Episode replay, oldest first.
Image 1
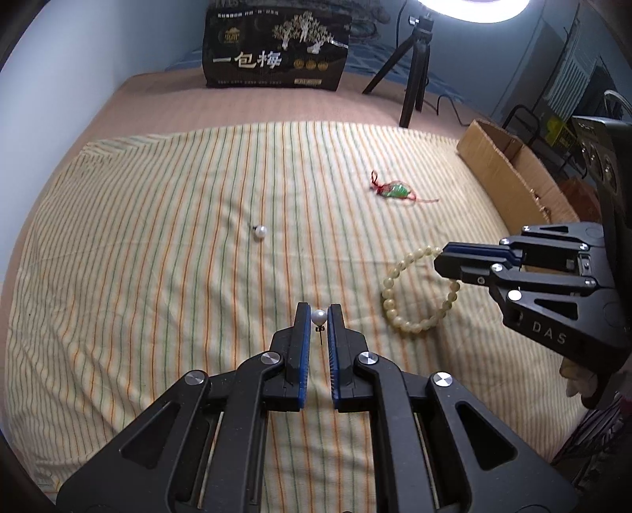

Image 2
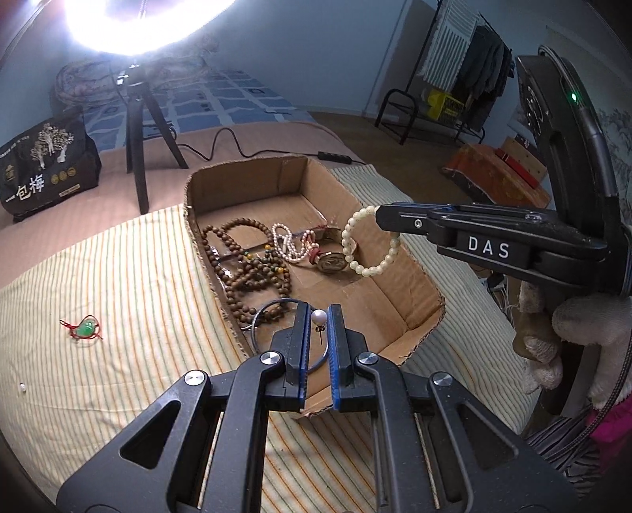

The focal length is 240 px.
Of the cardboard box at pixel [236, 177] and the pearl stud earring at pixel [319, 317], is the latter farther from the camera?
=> No
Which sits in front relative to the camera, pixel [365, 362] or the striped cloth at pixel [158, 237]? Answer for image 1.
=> pixel [365, 362]
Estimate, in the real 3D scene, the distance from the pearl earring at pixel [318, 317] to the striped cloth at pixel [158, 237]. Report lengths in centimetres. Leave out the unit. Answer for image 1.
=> 13.4
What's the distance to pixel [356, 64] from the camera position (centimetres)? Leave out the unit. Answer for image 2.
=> 146.3
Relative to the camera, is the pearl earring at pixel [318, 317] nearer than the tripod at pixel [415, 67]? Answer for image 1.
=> Yes
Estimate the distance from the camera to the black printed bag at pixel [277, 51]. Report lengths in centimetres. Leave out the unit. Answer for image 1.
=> 28.6
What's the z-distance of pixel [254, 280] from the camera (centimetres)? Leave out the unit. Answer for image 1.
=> 15.6
